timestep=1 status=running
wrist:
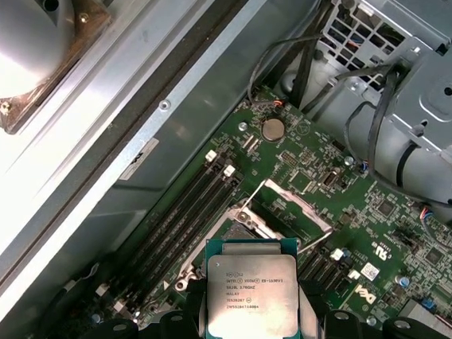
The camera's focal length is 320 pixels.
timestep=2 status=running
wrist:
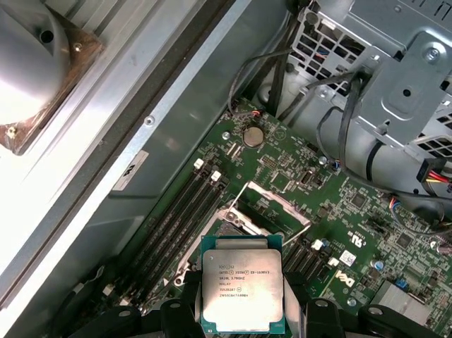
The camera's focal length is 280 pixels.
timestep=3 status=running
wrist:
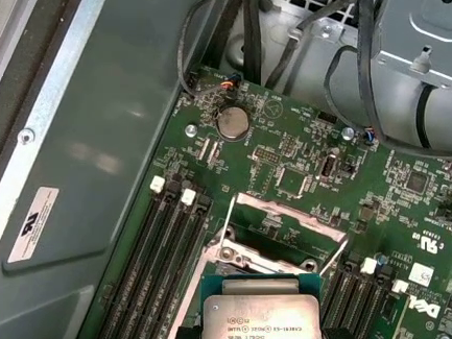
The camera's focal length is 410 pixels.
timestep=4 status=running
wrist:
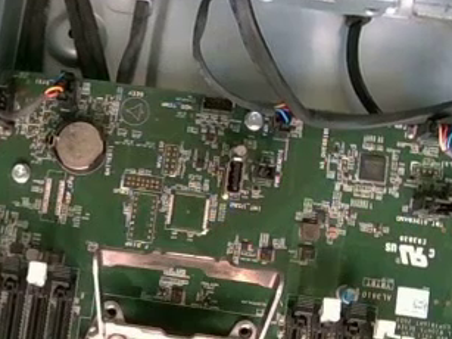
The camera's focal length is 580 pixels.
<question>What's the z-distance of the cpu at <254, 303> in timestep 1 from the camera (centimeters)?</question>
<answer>around 14.3 cm</answer>
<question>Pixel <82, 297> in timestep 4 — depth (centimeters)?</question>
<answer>around 23.3 cm</answer>
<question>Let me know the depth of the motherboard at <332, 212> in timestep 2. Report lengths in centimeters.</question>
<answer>around 27.7 cm</answer>
